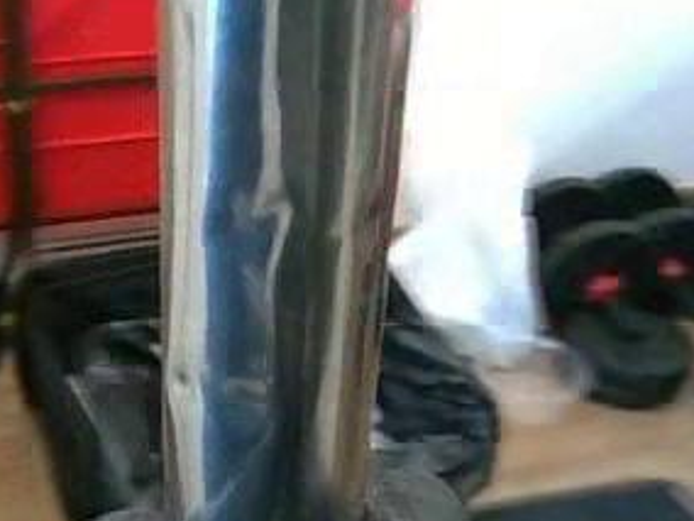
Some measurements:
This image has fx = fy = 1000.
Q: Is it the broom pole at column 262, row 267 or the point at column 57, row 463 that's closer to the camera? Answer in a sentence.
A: Of the broom pole at column 262, row 267 and the point at column 57, row 463, the shallower in depth is the broom pole at column 262, row 267.
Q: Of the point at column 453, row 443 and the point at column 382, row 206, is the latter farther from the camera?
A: nope
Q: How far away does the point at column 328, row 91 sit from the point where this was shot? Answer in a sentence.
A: Along the camera's viewing axis, the point at column 328, row 91 is 6.6 cm out.
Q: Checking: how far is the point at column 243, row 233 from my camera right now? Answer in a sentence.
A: The z-distance from the camera to the point at column 243, row 233 is 6.8 cm.
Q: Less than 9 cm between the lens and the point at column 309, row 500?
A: yep
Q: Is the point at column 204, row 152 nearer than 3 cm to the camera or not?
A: nope
